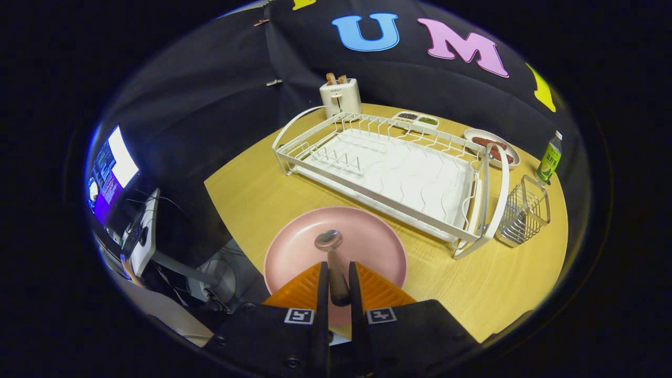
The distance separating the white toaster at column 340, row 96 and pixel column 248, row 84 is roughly 643 millimeters.
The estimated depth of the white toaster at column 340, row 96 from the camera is 443 millimeters.
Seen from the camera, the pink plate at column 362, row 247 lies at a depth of 223 millimeters.
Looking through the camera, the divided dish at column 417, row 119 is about 500 millimeters away.
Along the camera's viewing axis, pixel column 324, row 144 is 437 millimeters out.
